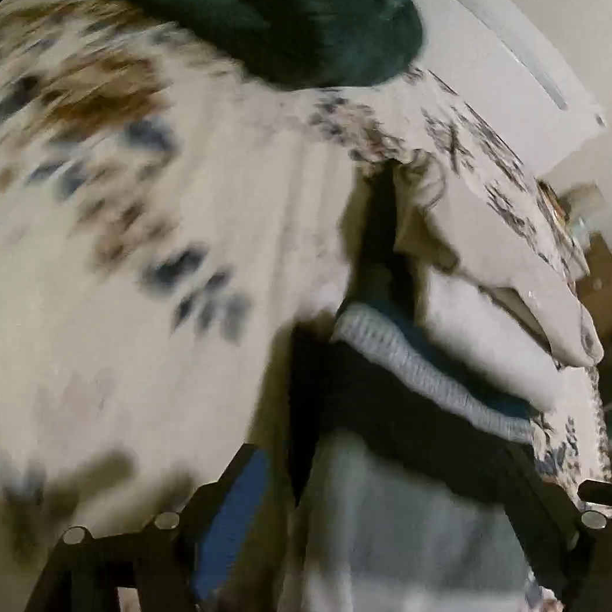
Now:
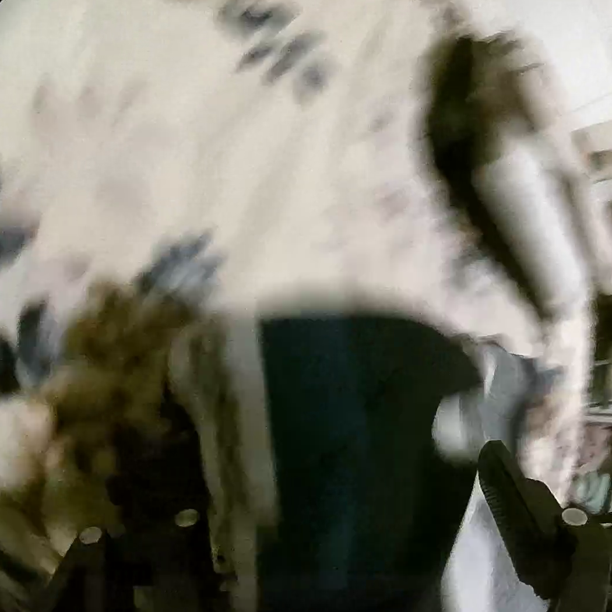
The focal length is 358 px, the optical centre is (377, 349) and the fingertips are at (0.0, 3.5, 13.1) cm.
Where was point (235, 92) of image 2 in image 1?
[177, 353]
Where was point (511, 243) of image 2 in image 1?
[474, 366]
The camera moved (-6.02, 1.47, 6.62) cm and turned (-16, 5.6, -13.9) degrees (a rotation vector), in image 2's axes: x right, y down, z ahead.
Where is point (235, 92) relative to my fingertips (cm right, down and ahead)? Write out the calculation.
Match in image 1: (177, 353)
Lens distortion: too large to triangulate
Depth by eye ~ 13.7 cm
Right of the camera ~ -7.3 cm
Down from the camera ~ -13.2 cm
Offset = (right, down, depth) - fingertips = (-7.3, -13.2, 13.7) - (0.0, 3.5, 13.1) = (-7.3, -16.7, 0.6) cm
Would closing now pinch that exact spot? no
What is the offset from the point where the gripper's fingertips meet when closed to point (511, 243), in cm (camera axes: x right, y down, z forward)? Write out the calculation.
Match in image 1: (474, 366)
Lens distortion: too large to triangulate
Depth by eye ~ 31.2 cm
Right of the camera ~ 12.7 cm
Down from the camera ~ -10.0 cm
Offset = (right, down, depth) - fingertips = (12.7, -10.0, 31.2) - (0.0, 3.5, 13.1) = (12.7, -13.5, 18.1) cm
Would closing now pinch that exact spot? no
